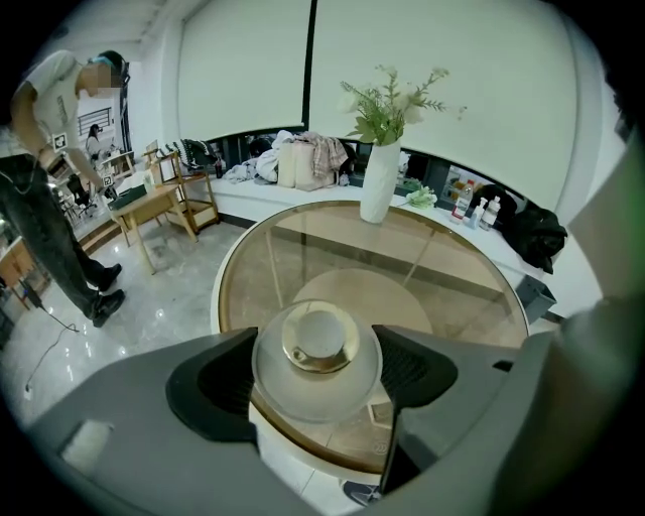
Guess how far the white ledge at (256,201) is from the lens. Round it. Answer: Depth: 103 centimetres.
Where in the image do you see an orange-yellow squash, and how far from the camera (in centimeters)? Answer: This image doesn't seem to have an orange-yellow squash in it.
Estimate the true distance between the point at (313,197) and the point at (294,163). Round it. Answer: It comes to 21 centimetres.
